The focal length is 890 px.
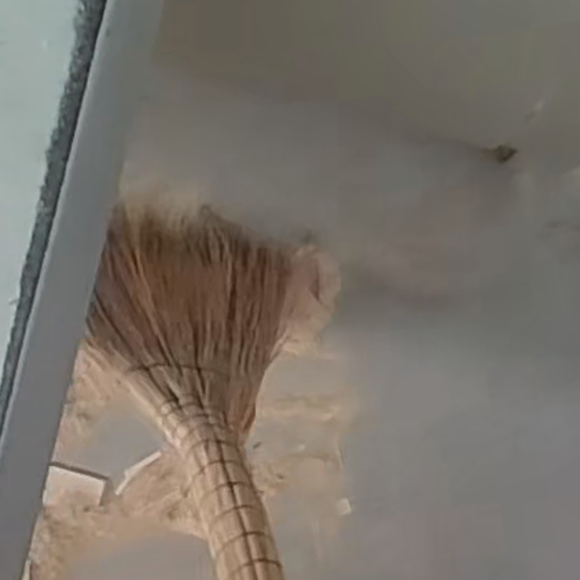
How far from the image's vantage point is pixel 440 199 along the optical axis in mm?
1083

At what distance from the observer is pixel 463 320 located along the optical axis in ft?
3.616

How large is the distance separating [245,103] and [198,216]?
0.144 m

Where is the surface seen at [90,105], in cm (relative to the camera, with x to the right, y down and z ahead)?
(-6.7, -6.2, 30.8)

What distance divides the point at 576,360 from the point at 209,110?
53.5cm

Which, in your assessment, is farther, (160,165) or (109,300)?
(160,165)

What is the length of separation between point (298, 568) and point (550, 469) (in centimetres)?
34.6

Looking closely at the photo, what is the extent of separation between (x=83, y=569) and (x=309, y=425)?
323mm

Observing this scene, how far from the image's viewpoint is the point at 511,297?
42.91 inches

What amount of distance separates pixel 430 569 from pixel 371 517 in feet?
0.336

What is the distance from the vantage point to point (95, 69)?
30.8cm

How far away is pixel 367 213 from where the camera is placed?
3.553 feet

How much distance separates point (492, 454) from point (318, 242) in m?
0.348

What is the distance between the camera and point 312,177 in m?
1.067

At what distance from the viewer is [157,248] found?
41.58 inches

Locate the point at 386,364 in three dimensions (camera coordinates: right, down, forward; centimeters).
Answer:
(12.2, 9.4, 110.5)

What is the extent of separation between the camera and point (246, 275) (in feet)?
3.339

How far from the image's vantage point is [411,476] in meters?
1.100

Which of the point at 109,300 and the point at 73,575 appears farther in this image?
the point at 73,575

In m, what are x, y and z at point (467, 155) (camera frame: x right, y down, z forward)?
(0.213, -0.160, 1.071)

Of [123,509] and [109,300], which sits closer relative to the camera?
[109,300]
